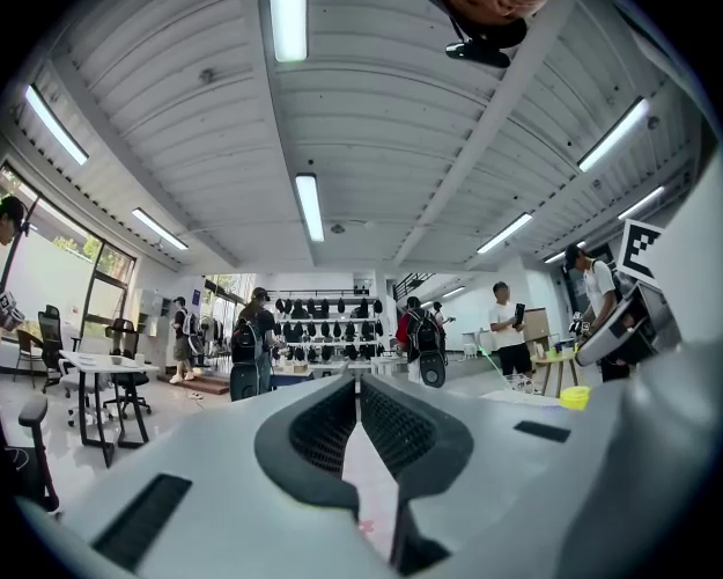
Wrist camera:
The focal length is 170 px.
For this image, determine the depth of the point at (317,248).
about 11 ft

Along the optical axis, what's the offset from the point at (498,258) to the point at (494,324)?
about -7 ft

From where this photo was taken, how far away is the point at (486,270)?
about 14 ft

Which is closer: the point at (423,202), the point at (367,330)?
the point at (423,202)

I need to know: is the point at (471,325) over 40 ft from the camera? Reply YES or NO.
NO

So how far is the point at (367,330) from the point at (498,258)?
about 14 ft

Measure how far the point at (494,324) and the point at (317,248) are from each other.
about 11 ft

